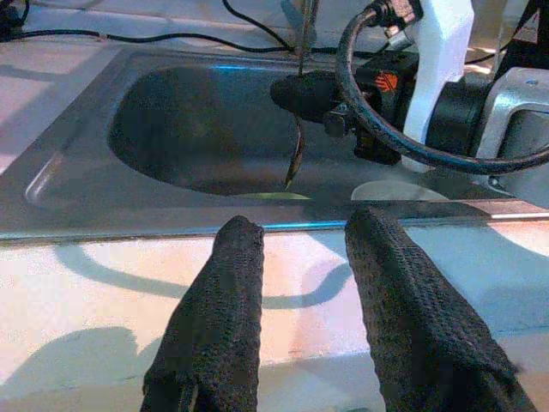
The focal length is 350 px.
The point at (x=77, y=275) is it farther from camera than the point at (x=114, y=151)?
Nope.

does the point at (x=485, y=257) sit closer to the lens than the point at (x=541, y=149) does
Nope.

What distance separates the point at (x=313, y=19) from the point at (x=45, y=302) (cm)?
50.1

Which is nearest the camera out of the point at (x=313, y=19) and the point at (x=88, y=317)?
point at (x=88, y=317)

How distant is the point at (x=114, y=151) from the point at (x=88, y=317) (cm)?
15.2

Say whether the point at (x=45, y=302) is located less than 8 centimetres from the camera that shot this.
Nope.

